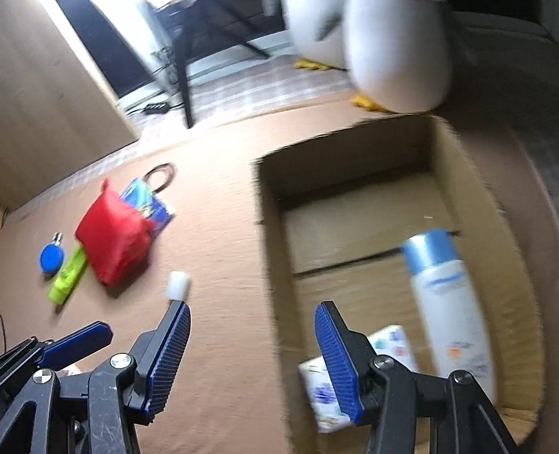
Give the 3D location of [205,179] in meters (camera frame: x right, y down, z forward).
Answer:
(-0.089, -0.057, 0.327)

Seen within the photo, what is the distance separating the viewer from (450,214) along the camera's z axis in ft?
0.714

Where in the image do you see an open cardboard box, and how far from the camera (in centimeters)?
(272, 238), 21.4 centimeters

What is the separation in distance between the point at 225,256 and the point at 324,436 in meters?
0.189

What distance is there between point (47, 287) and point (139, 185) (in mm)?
250

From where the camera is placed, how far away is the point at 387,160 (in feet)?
0.806

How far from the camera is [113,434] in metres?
0.042

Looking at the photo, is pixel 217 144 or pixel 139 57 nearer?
pixel 217 144

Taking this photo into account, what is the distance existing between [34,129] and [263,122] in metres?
0.456

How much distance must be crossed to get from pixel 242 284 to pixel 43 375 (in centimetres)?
20.4

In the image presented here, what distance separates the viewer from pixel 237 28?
447 millimetres

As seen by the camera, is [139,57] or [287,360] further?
[139,57]

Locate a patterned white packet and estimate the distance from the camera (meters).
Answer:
(323, 392), 0.161 meters

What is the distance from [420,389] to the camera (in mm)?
68

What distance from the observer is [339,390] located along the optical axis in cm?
7.9

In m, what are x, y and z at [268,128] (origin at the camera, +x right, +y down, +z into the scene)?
(-0.012, -0.123, 0.336)

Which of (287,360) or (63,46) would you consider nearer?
(287,360)

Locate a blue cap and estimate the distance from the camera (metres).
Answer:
(432, 251), 0.187 metres

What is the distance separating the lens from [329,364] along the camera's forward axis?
0.094 m

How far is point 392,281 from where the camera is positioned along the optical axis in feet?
0.699
